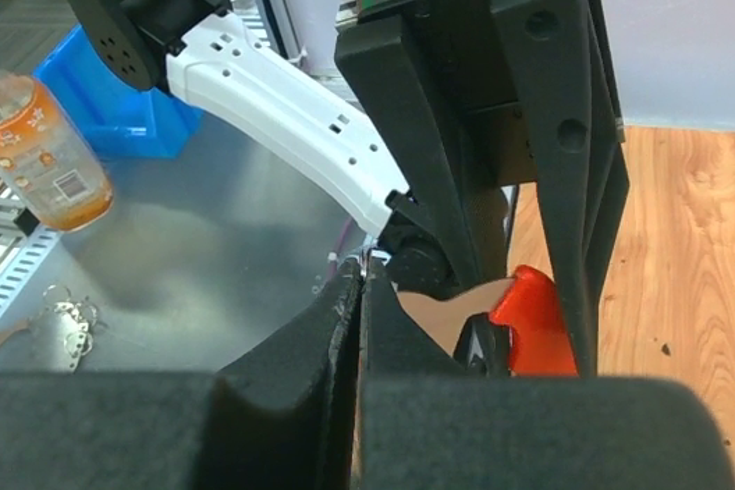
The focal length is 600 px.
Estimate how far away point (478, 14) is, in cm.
16.1
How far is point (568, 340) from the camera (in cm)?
19.1
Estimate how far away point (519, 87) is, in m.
0.158
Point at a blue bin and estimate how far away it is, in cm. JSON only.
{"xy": [160, 124], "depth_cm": 65.9}
